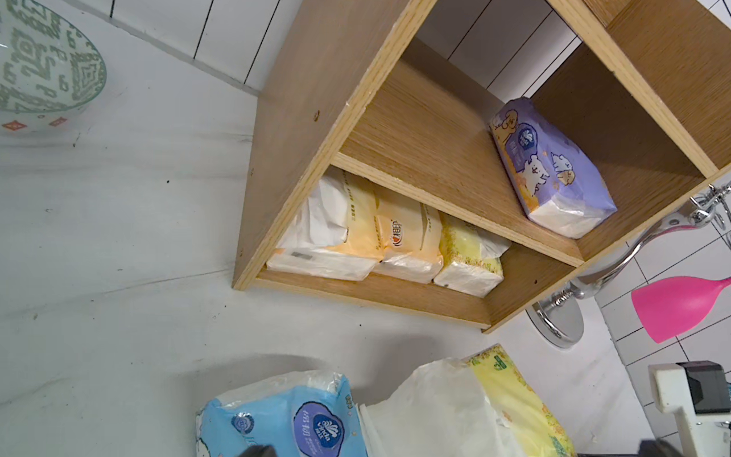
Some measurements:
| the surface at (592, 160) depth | 0.406 meters |
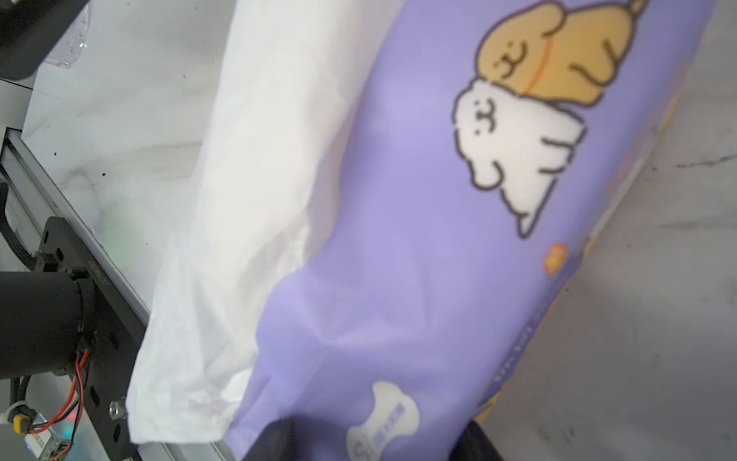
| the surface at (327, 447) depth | 0.079 meters |
